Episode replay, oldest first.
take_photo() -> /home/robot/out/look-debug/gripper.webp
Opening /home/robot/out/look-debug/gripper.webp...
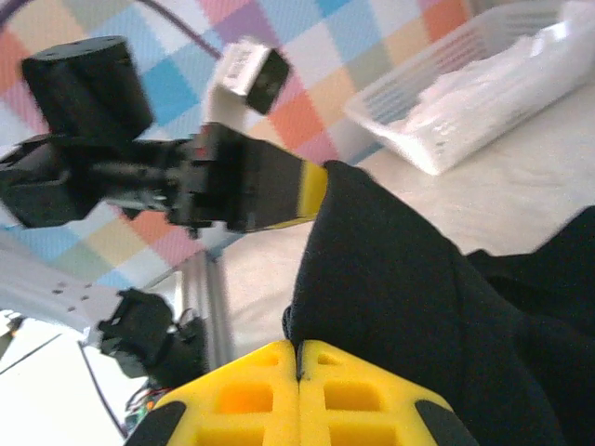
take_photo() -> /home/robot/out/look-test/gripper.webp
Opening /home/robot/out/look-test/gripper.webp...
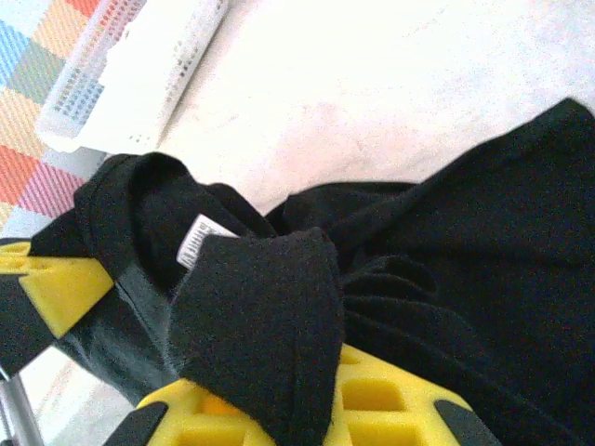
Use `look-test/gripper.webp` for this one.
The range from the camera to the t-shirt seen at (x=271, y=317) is 2.5 in.
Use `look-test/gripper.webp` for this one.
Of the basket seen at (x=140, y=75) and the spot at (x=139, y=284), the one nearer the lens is the spot at (x=139, y=284).
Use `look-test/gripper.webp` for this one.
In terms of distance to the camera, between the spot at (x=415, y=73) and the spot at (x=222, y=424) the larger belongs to the spot at (x=415, y=73).
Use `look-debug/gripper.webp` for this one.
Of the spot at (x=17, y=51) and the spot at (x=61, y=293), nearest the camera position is the spot at (x=61, y=293).
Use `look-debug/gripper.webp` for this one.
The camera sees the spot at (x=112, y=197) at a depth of 11.1 in.
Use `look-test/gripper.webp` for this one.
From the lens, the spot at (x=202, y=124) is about 18.9 in away.
